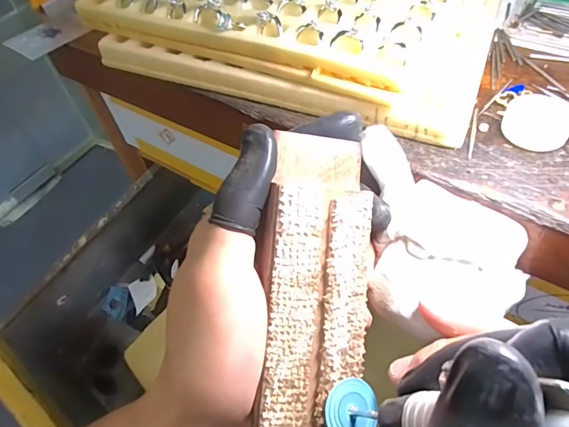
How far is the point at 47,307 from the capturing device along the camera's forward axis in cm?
43.1

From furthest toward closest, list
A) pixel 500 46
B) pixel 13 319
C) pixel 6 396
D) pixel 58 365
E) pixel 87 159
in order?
pixel 87 159, pixel 58 365, pixel 13 319, pixel 6 396, pixel 500 46

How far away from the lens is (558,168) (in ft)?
0.62

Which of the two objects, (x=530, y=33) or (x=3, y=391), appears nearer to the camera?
(x=530, y=33)

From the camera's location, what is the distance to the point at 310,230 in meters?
0.17

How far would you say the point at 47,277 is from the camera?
0.42 metres

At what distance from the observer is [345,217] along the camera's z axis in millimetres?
174

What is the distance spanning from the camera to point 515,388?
89 mm

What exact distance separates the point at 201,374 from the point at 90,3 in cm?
27.9

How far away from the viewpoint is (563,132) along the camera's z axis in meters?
0.20

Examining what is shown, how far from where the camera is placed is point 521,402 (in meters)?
0.09

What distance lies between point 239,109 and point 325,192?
10.6 cm

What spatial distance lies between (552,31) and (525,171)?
0.14 metres

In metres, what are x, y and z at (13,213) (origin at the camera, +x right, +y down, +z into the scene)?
(-0.952, -0.003, 1.429)

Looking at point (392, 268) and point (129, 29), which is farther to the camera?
point (129, 29)

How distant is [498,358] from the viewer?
92 mm

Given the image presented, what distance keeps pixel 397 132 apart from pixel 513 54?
0.11 meters

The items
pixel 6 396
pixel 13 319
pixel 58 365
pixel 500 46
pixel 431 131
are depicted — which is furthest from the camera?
pixel 58 365

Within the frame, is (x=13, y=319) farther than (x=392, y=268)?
Yes

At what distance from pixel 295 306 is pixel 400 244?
6.1cm

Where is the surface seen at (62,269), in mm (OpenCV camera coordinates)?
(-229, 57, 424)

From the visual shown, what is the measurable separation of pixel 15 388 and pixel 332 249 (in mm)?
332

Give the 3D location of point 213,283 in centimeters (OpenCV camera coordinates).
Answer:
(-2.7, 2.6, 15.4)
